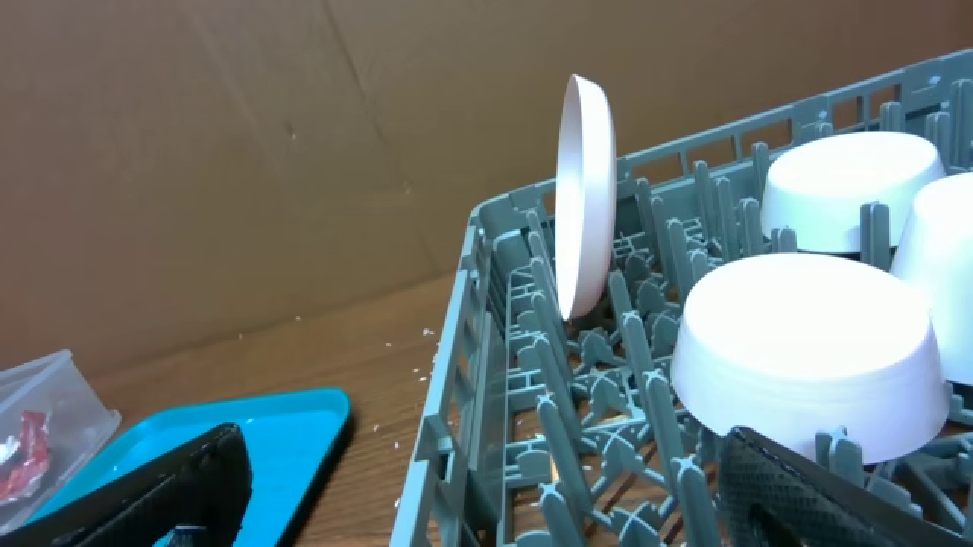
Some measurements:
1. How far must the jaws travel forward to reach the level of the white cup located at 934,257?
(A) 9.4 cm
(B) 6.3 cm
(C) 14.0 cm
C
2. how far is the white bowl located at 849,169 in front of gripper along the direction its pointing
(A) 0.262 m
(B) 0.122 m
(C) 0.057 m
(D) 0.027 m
A
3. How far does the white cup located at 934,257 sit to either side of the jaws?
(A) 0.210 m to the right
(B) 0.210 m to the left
A
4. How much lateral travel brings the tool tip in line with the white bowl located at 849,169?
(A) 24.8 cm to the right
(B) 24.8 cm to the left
A
